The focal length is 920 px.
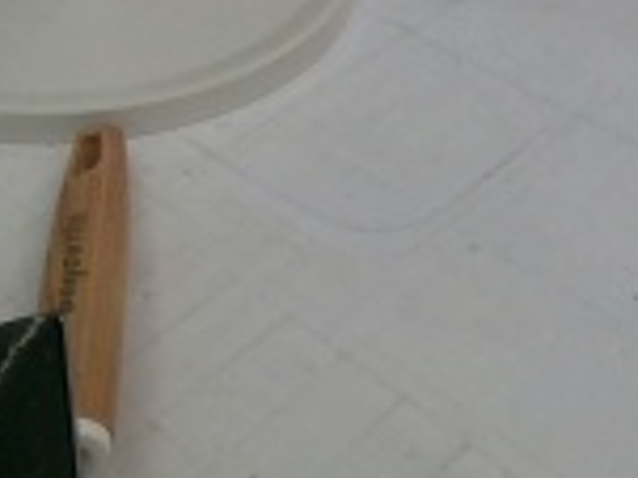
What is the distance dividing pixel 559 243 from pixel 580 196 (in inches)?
0.89

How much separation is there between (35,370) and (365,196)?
7.70 inches

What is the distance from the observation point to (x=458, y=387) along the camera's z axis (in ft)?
0.752

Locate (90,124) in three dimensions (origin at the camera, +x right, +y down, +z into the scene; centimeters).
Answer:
(-7.2, -3.5, 29.1)

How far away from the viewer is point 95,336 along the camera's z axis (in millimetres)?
210

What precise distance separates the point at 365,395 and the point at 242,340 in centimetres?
3.5

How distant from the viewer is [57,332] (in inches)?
3.80

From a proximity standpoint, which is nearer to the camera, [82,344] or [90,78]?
[82,344]

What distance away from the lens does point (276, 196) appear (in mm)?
278

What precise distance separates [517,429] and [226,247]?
9.5 centimetres

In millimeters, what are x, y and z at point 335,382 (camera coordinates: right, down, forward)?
(4, 36, 228)

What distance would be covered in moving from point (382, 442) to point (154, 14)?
183 mm

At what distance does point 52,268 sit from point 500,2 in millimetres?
215

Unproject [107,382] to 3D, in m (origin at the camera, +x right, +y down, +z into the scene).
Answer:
(-0.048, 0.033, 0.205)

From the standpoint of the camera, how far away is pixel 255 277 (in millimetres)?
253

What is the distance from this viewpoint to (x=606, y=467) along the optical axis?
214mm

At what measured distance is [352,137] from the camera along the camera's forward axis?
30.0 centimetres

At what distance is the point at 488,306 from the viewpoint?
250mm

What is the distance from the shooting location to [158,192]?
10.89 inches
